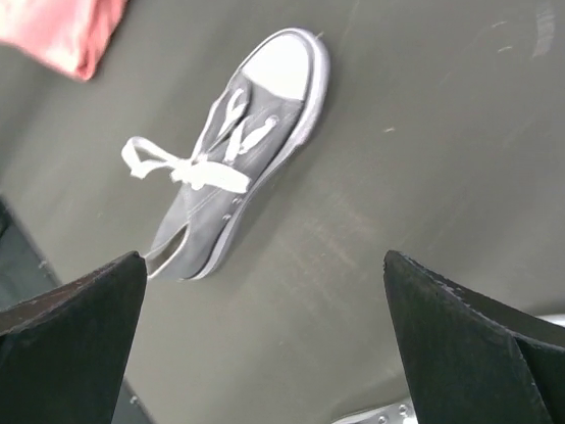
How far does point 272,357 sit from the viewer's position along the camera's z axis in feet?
1.215

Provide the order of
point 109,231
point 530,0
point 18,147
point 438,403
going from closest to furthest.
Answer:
point 438,403 → point 530,0 → point 109,231 → point 18,147

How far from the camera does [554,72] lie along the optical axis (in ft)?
0.988

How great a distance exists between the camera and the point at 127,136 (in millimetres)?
448

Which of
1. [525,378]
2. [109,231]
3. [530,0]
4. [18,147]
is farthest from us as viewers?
[18,147]

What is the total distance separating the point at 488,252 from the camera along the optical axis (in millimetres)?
311

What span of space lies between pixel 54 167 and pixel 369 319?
415 mm

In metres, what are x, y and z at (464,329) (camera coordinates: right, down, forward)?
(0.041, 0.026, 0.091)

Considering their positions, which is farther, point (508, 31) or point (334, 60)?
point (334, 60)

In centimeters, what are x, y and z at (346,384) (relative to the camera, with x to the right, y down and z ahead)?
(5.5, 14.8, 34.4)

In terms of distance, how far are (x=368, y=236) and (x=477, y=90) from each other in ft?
0.481

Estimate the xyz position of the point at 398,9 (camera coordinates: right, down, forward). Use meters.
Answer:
(0.101, -0.177, 0.346)

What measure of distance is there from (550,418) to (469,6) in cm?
34.8

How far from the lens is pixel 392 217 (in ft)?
1.109

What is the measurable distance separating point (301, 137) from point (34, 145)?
1.250 ft

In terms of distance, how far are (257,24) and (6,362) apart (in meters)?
0.391

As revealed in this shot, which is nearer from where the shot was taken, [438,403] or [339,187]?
[438,403]

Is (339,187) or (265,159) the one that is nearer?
(265,159)

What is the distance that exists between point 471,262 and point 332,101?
17.9 centimetres

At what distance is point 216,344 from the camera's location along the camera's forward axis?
39.2cm

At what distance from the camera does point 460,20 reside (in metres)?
0.327

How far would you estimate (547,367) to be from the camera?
64 mm

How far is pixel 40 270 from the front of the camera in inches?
19.05
